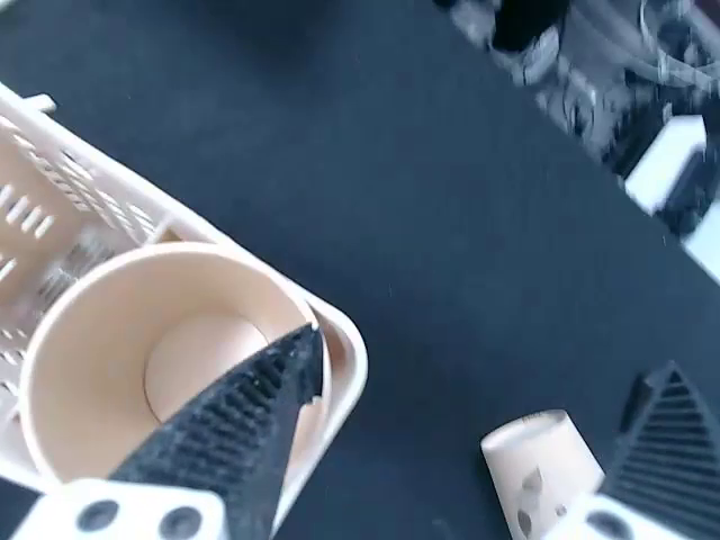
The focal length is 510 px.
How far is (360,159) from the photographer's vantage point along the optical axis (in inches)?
13.48

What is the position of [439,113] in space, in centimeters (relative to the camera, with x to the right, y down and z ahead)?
(6.1, -10.8, 36.6)

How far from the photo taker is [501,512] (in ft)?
1.106

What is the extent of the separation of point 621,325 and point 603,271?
44 millimetres

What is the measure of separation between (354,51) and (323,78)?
31 mm

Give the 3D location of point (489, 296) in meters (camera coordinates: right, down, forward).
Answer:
(0.096, 0.023, 0.363)

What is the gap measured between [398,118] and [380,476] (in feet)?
0.775

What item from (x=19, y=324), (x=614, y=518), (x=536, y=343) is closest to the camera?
(x=614, y=518)

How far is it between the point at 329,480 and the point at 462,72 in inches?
11.55

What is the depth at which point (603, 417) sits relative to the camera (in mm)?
376

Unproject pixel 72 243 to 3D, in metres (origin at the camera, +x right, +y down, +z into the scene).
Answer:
(-0.150, -0.011, 0.272)

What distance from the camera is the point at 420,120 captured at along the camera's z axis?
0.361 metres

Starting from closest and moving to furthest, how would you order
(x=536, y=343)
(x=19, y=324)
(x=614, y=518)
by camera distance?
(x=614, y=518) < (x=19, y=324) < (x=536, y=343)

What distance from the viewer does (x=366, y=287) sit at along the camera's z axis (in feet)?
1.098

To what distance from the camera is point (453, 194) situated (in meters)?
0.367

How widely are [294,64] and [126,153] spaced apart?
118 millimetres

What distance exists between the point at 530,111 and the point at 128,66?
11.07 inches

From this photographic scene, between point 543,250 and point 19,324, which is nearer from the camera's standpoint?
point 19,324

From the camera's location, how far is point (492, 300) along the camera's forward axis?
0.363 m

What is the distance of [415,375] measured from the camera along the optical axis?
0.335 m

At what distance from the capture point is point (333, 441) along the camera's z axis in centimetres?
31.3

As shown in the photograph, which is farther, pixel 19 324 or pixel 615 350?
pixel 615 350
